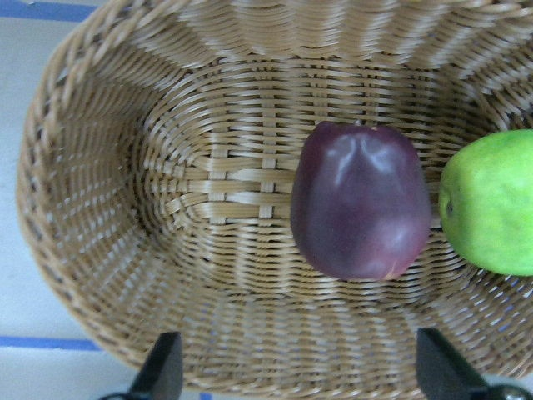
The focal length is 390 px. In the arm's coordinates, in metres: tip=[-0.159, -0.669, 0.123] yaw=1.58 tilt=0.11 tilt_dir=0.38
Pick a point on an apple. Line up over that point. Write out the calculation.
Apple: at (485, 192)
Where the gripper would land: (279, 251)
Error right in the picture ≈ 0.102 m
Error up in the picture ≈ 0.050 m
Picture right, in the arm's axes = (cos(yaw), sin(yaw)) = (cos(1.58), sin(1.58)) = (-0.009, 1.000)
Picture up, in the arm's axes = (-sin(yaw), cos(yaw)) = (-1.000, -0.009)
Move = error right · picture right + error up · picture up = 0.102 · (-0.009, 1.000) + 0.050 · (-1.000, -0.009) = (-0.051, 0.102) m
New position = tip + move = (-0.159, -0.669) + (-0.051, 0.102) = (-0.210, -0.567) m
Distance to move = √((-0.051)² + 0.102²) = 0.114 m
Lined up already (within 0.02 m)? 0.114 ≥ 0.02, so no
